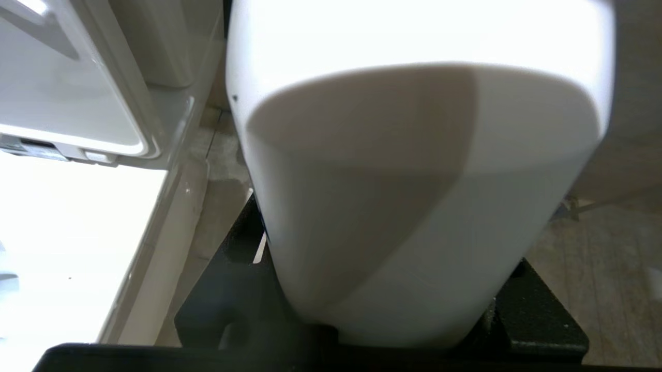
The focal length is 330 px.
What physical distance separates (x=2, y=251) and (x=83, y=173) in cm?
8.9

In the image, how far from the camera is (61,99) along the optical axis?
248 mm

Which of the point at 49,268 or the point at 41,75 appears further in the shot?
the point at 49,268

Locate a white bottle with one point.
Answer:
(413,197)

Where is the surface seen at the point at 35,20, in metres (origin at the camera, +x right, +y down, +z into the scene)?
(-0.171, -0.096, 0.190)

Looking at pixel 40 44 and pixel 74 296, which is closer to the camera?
pixel 40 44

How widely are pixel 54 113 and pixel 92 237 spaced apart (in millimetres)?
115

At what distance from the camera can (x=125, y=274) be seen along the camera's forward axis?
0.306m

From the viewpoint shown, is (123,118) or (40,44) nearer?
(40,44)

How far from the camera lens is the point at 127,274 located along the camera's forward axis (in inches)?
12.09

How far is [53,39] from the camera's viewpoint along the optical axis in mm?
201

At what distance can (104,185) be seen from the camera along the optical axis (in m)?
0.322

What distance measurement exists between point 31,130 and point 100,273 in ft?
0.449

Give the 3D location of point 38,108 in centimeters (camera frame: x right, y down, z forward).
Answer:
(-23.0, -6.1, 25.7)

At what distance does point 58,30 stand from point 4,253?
21.7cm

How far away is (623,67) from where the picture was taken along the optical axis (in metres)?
0.530

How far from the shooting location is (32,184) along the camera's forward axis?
0.309 meters

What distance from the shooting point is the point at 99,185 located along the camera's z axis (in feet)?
1.054
